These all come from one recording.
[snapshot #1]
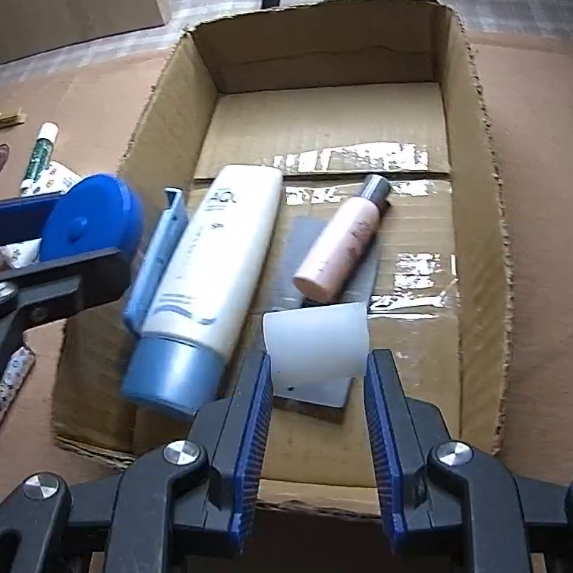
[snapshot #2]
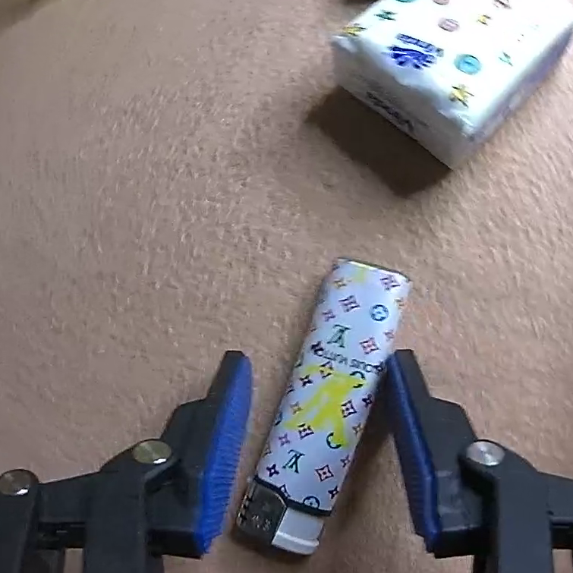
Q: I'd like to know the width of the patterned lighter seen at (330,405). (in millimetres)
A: 22 mm
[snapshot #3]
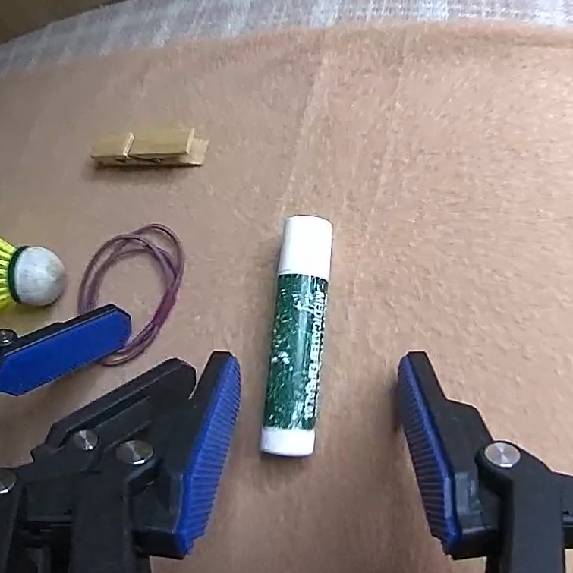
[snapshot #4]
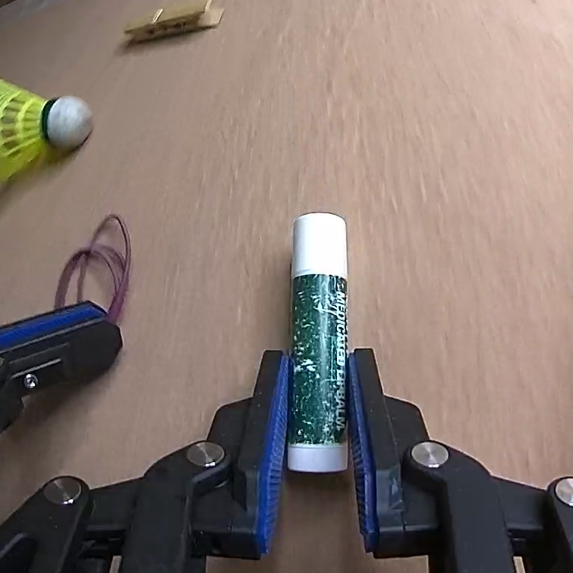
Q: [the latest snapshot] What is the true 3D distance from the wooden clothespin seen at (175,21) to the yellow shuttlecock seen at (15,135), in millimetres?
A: 102 mm
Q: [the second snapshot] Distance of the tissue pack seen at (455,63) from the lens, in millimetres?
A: 123 mm
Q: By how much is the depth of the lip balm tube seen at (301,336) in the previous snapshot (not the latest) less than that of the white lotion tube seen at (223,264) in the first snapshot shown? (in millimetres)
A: 85 mm
